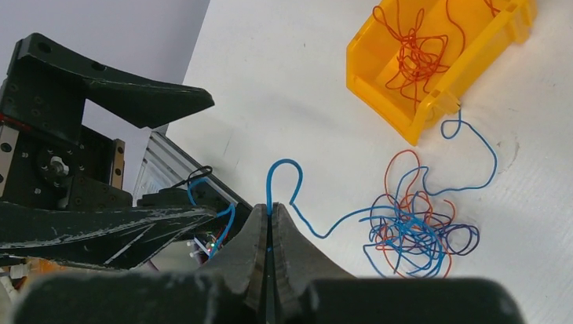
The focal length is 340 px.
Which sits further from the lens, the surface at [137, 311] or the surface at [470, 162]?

surface at [470, 162]

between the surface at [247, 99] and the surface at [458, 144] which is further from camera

surface at [247, 99]

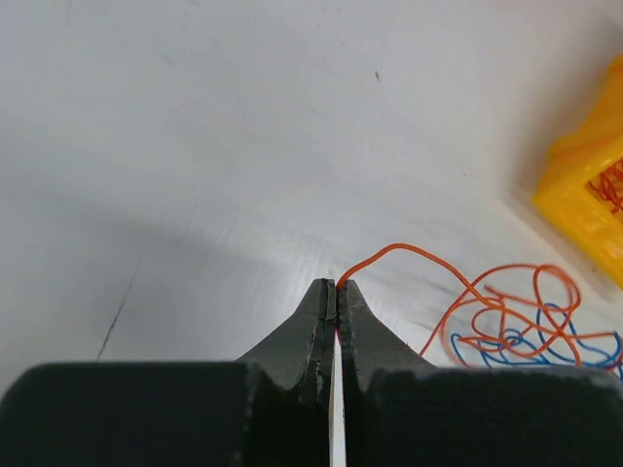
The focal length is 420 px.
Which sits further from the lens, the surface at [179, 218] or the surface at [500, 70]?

surface at [500, 70]

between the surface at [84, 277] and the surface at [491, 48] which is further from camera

surface at [491, 48]

